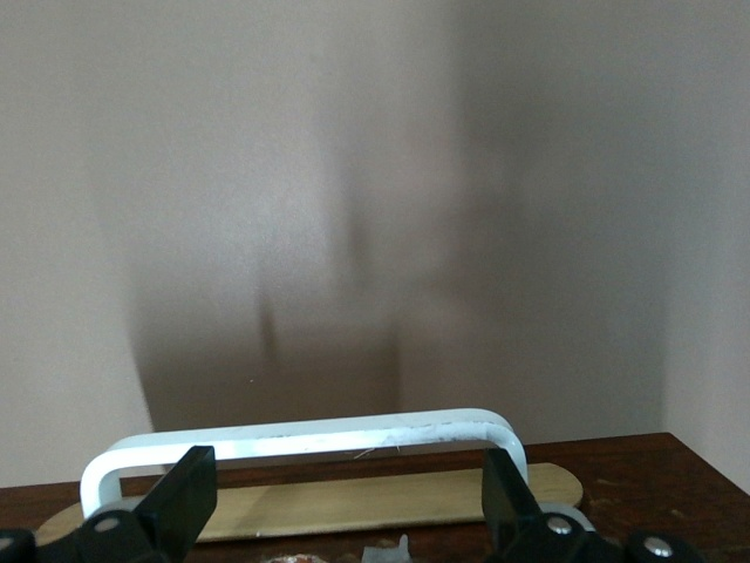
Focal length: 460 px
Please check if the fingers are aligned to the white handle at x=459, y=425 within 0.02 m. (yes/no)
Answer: No.
